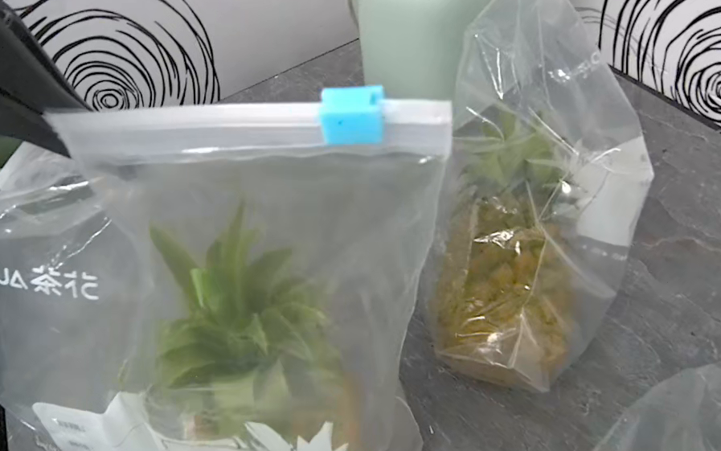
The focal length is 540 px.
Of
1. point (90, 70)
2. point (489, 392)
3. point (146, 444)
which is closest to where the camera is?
point (146, 444)

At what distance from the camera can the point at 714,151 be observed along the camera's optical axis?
53.8 cm

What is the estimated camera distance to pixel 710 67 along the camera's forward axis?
1.886 feet

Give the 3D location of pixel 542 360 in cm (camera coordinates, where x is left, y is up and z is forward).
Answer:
(-11.2, -7.8, 33.3)

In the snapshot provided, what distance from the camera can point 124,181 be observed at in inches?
6.70

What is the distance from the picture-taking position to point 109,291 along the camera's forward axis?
0.202 meters

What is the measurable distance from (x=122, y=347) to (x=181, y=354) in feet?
0.078

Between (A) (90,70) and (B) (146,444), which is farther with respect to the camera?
(A) (90,70)

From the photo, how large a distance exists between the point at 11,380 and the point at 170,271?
10.4cm

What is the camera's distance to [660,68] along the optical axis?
2.054ft

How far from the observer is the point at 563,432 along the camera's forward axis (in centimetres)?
38.0

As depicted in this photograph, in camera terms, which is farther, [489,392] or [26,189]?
[489,392]

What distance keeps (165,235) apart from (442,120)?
9.9cm

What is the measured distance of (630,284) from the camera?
0.451 metres

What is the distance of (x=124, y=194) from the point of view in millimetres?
173

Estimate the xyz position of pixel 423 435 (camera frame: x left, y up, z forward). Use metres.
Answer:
(-0.045, -0.143, 0.391)

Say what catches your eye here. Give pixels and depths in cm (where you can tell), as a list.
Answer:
- zip-top bag (281, 221)
- blue slider (352, 115): 14.3 cm
- pineapple (248, 338): 21.0 cm

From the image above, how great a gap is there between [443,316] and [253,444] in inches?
6.59
